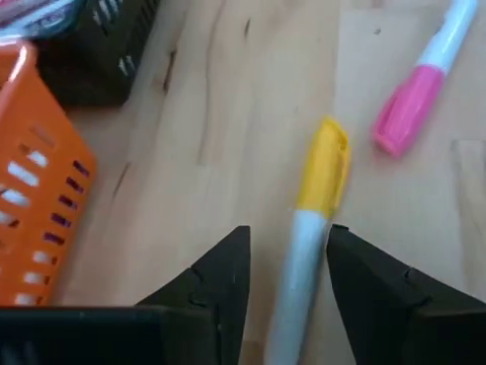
[request] If a person has spotted the yellow marker at 330,153, is looking rightward in the picture the right advice for finding the pink-capped marker at 408,105?
[reply] Yes.
[request] Moving a pointer rightward across the image, is the pink-capped marker at 408,105 reached after the yellow marker at 330,153?
[reply] Yes.
